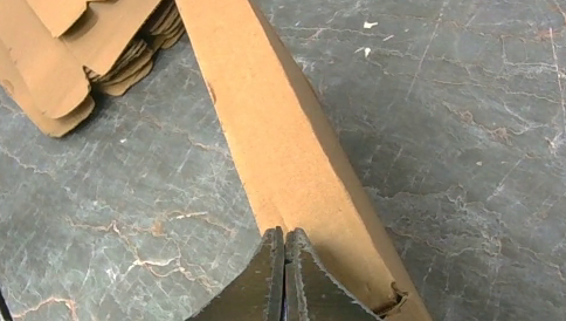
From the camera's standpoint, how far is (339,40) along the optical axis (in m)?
0.38

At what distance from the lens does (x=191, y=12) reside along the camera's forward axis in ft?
0.76

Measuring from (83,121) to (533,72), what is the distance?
0.38 m

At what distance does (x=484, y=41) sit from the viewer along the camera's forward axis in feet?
1.05

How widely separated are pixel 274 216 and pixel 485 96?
7.60 inches

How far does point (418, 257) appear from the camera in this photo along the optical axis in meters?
0.27

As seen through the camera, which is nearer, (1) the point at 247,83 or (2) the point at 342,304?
(2) the point at 342,304

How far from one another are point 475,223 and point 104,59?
13.66 inches

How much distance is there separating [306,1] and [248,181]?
0.28 m

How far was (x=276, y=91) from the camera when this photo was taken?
0.618 ft

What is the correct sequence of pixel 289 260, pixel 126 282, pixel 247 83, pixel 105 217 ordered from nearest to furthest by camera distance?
pixel 289 260
pixel 247 83
pixel 126 282
pixel 105 217

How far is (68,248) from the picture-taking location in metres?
0.41

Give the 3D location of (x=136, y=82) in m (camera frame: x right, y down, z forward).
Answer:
(-0.135, -0.071, 0.470)

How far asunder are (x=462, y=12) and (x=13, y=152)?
439 mm

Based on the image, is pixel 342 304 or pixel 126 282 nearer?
pixel 342 304

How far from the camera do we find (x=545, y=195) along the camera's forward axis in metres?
0.26

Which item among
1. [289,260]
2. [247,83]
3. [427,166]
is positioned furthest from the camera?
[427,166]

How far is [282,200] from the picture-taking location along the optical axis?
0.536 ft

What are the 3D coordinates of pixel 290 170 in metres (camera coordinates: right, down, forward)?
(0.003, 0.003, 0.168)

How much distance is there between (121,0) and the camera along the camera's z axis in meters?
0.49

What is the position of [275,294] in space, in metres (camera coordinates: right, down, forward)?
(-0.001, 0.025, 0.094)

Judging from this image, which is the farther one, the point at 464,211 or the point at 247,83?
the point at 464,211
